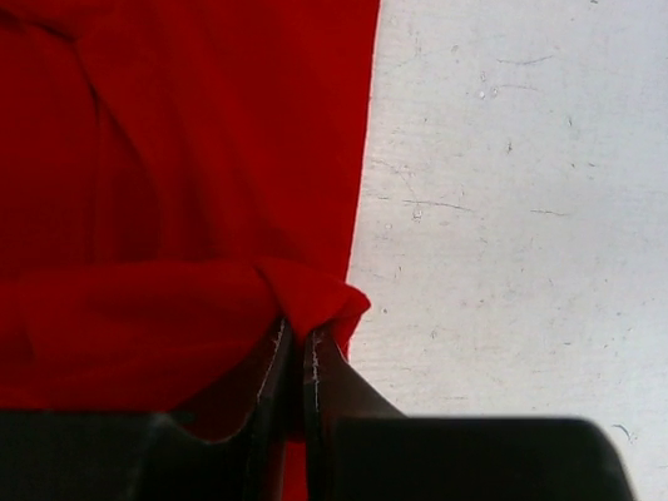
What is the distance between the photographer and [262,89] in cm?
16.0

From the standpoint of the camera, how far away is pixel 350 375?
3.80 inches

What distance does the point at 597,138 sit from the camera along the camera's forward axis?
0.692 feet

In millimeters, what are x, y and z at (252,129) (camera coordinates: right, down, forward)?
(-26, -39, 160)

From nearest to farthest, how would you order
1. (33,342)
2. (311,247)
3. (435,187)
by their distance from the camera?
(33,342), (311,247), (435,187)

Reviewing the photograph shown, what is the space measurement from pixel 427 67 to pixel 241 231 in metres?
0.09

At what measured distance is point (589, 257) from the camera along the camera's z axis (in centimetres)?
21.7

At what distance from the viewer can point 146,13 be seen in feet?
0.49

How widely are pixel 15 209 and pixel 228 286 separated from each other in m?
0.07

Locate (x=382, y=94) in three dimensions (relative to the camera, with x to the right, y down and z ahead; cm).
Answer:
(1.8, -5.7, 18.2)

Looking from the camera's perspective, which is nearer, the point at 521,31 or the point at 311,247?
the point at 311,247

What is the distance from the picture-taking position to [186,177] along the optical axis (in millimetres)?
155

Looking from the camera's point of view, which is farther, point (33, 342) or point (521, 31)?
point (521, 31)

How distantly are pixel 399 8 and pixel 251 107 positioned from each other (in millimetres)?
68

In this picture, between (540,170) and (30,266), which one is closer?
(30,266)

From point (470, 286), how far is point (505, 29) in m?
0.10

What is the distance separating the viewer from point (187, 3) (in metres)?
0.15

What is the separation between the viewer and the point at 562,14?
0.656 feet

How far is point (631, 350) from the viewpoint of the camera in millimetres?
229

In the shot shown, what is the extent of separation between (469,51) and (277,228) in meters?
0.10

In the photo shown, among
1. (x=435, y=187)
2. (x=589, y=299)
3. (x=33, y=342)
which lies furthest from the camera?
(x=589, y=299)

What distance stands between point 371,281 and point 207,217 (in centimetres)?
6.7

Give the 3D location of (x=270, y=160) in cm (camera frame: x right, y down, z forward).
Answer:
(-2.1, -2.9, 16.3)
